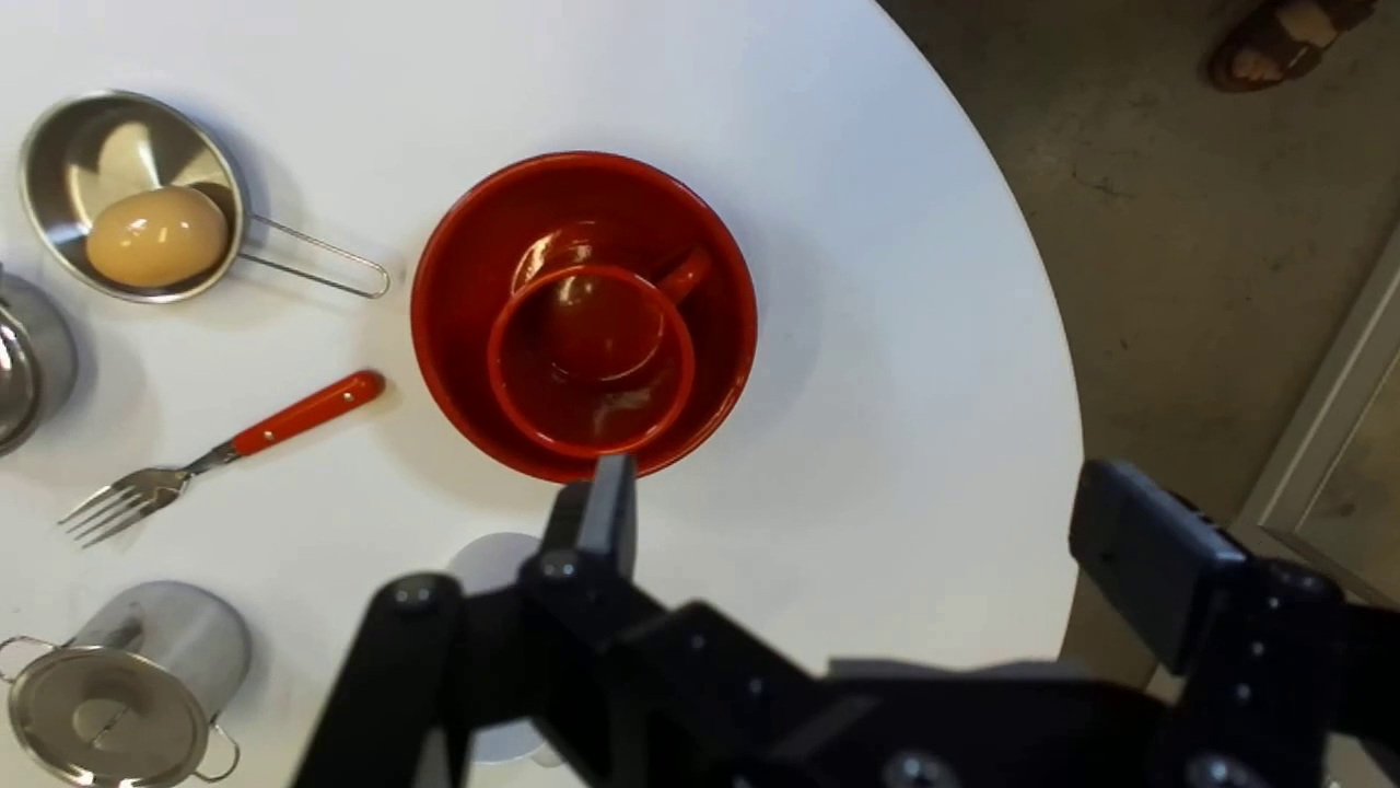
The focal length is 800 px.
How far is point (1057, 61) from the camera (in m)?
1.093
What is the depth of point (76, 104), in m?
0.365
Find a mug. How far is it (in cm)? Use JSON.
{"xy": [595, 339], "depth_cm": 43.2}
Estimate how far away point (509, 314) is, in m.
0.351
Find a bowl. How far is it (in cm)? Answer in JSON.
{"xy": [466, 275], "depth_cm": 39.2}
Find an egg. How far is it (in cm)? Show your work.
Position in the image: (159, 236)
Edge pixels: (142, 193), (171, 282)
Size in pixels = sqrt((171 - 142)**2 + (282 - 193)**2) = 94 px
Actual size ~ 4.2 cm
Distance from the camera = focal length * actual size / size in pixels = 800 * 4.2 / 94 = 35.7 cm
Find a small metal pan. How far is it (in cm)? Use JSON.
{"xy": [77, 164], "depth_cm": 38.5}
